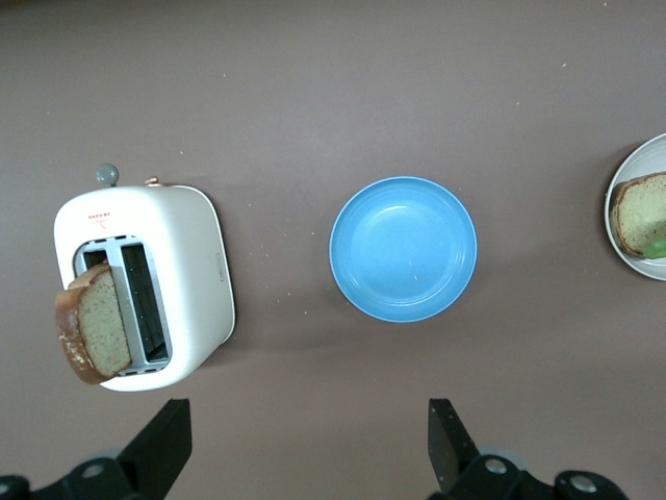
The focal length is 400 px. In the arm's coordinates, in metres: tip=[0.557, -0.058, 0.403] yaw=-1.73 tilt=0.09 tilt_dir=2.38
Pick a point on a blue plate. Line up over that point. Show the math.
Blue plate: at (403, 248)
Going straight down, the gripper lands at: (344, 252)
Gap right in the picture: about 0.083 m
Gap up in the picture: about 0.003 m
Picture right, in the arm's axes = (cos(yaw), sin(yaw)) = (cos(-1.73), sin(-1.73)) = (-0.159, -0.987)
Picture up, in the arm's axes = (-sin(yaw), cos(yaw)) = (0.987, -0.159)
Move = gap right * picture right + gap up * picture up = 0.083 * (-0.159, -0.987) + 0.003 * (0.987, -0.159) = (-0.010, -0.082) m
Goal = tip + move = (0.557, -0.058) + (-0.010, -0.082) = (0.547, -0.140) m
Distance to move = sqrt((-0.010)^2 + (-0.082)^2) = 0.083 m
Lined up before moving (within 0.02 m)? 0.083 >= 0.02, so no
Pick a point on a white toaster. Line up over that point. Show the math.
White toaster: at (191, 240)
Going straight down, the gripper lands at: (344, 252)
Gap right in the picture: about -0.171 m
Gap up in the picture: about 0.032 m
Picture right, in the arm's axes = (cos(yaw), sin(yaw)) = (cos(-1.73), sin(-1.73)) = (-0.159, -0.987)
Picture up, in the arm's axes = (-sin(yaw), cos(yaw)) = (0.987, -0.159)
Move = gap right * picture right + gap up * picture up = -0.171 * (-0.159, -0.987) + 0.032 * (0.987, -0.159) = (0.059, 0.164) m
Goal = tip + move = (0.557, -0.058) + (0.059, 0.164) = (0.616, 0.106) m
Distance to move = sqrt(0.059^2 + 0.164^2) = 0.174 m
Lined up before moving (within 0.02 m)? 0.174 >= 0.02, so no
